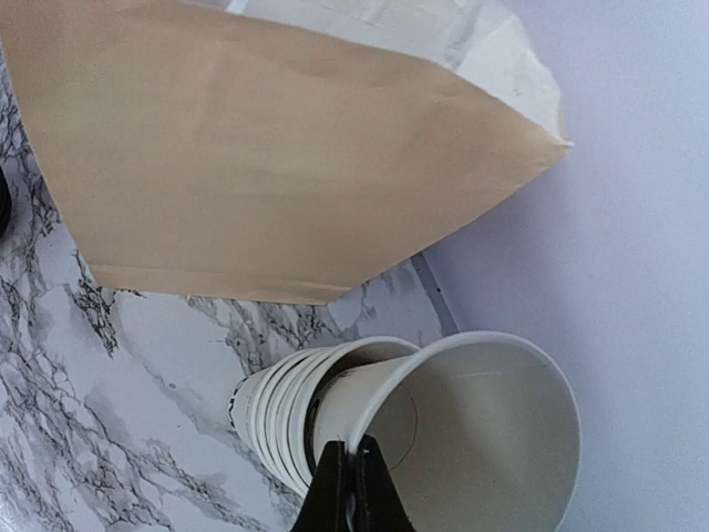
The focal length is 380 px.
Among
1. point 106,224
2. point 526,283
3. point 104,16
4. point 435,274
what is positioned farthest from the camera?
point 435,274

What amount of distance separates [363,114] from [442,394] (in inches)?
4.60

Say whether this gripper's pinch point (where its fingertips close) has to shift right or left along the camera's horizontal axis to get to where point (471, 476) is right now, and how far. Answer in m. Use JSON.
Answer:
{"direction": "right", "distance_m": 0.052}

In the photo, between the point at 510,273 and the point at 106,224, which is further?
the point at 510,273

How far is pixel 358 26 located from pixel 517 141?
12.0cm

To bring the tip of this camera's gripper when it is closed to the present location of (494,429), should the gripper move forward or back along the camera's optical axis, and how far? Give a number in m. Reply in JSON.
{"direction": "forward", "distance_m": 0.041}

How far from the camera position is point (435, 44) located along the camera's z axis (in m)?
0.205

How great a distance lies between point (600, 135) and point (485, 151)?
7.47 inches

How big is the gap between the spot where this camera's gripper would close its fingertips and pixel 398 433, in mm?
90

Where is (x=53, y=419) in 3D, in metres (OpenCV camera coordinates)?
(-0.231, 0.123, 0.223)

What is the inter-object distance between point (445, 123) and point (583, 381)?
0.326 m

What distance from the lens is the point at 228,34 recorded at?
85mm

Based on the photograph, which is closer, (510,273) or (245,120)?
(245,120)

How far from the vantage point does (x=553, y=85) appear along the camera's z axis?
0.550 ft

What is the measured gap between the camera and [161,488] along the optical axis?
246mm

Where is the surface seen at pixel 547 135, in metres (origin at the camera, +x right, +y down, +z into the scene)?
(0.080, -0.051, 0.132)

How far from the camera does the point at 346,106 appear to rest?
0.380 ft

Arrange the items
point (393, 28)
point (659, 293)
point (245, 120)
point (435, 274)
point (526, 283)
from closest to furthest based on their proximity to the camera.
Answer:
point (245, 120), point (393, 28), point (659, 293), point (526, 283), point (435, 274)

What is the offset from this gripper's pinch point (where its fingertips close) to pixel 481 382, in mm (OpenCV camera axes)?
(50, -6, 41)

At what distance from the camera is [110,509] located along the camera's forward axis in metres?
0.220

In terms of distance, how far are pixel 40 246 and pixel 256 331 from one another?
0.211 meters

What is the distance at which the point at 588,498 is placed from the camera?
33.5cm

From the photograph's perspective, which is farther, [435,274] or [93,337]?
[435,274]

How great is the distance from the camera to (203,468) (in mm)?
267

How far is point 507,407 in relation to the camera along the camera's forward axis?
0.417 feet

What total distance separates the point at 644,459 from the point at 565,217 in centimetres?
26.6

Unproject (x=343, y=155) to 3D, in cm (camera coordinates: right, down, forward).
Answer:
(-0.1, -4.0, 13.9)
